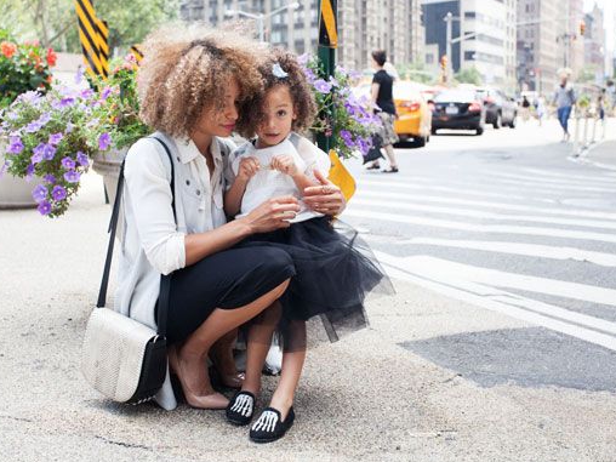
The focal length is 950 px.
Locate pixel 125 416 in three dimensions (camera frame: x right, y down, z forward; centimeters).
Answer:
(-69, 70, 355)

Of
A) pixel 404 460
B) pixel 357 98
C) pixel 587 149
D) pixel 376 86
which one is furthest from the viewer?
pixel 587 149

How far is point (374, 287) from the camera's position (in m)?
3.61

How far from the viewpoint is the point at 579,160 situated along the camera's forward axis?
57.5 feet

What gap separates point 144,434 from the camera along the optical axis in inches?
132

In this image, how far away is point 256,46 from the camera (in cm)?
354

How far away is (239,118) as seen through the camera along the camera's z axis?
11.8 ft

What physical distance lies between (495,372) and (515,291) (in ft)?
6.41

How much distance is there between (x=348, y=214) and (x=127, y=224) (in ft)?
21.2

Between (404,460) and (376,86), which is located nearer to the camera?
(404,460)

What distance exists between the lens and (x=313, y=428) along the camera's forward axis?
11.2 ft

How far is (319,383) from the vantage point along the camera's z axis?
3.96 metres

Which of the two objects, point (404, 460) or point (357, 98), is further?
point (357, 98)

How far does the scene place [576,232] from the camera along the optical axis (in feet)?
28.1

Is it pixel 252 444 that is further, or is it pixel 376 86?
pixel 376 86

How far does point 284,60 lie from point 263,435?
1.40 m

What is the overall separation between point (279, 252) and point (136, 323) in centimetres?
62

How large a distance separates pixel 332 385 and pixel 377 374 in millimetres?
256

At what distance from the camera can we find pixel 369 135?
4.98 metres

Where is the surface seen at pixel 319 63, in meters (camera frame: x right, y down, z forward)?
(0.06, -0.85, 4.80)

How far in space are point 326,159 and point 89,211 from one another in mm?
6508

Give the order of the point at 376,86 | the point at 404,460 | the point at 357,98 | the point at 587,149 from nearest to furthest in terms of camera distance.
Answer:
the point at 404,460
the point at 357,98
the point at 376,86
the point at 587,149

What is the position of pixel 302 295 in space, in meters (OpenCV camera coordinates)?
(-0.02, 0.23, 3.43)
